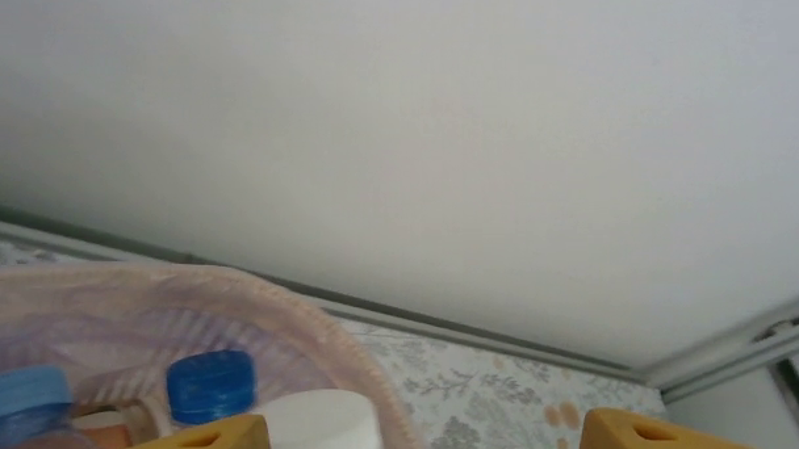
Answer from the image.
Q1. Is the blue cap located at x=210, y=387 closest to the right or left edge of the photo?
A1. Left.

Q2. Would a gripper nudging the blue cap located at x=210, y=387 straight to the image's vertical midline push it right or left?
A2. Right.

